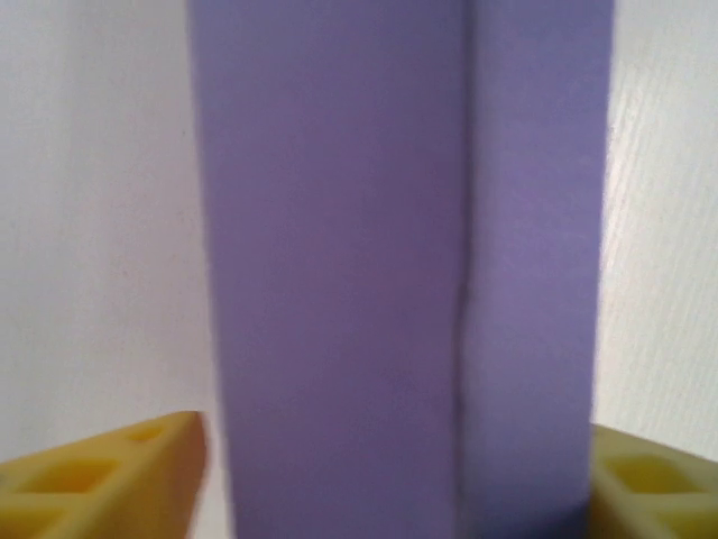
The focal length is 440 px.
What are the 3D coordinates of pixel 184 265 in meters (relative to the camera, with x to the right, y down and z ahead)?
(-0.059, -0.001, 0.151)

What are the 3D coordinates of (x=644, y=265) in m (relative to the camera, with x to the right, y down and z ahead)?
(0.104, -0.001, 0.157)

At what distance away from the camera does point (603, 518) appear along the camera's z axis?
6.1cm

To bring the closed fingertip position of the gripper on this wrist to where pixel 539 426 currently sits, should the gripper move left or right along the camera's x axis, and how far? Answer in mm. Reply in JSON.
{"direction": "right", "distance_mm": 24}

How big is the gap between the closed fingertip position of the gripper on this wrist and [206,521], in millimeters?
112

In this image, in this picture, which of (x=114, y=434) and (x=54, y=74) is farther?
(x=54, y=74)

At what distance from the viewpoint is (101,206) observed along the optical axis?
0.147 metres

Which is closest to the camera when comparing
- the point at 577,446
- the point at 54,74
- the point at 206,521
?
the point at 577,446

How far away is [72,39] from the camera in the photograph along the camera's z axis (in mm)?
139

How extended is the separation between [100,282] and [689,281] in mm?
210

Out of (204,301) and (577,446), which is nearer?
(577,446)

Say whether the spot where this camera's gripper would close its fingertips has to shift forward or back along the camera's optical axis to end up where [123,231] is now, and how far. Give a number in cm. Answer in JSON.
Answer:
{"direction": "forward", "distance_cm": 5.5}

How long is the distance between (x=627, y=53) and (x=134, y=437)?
179 millimetres

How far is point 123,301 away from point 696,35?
0.701 ft

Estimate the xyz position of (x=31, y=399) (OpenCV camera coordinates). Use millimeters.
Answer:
(-116, 46, 156)

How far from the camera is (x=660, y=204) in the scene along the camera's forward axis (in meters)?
0.154

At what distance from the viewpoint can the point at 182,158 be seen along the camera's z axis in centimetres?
14.6

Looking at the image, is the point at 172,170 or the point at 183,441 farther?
the point at 172,170

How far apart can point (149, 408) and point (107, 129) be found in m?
0.097

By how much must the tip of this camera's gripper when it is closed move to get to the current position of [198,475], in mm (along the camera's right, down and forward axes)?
(-35, 8, -2)

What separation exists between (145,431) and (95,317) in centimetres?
8.9

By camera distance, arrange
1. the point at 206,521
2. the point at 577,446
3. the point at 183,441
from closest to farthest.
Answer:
the point at 577,446, the point at 183,441, the point at 206,521

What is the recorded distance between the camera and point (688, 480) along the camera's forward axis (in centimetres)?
6.4

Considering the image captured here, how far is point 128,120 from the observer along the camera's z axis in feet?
0.469

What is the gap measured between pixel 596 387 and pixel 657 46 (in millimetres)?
121

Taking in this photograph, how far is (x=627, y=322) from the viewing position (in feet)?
0.525

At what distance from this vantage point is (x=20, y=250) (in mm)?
148
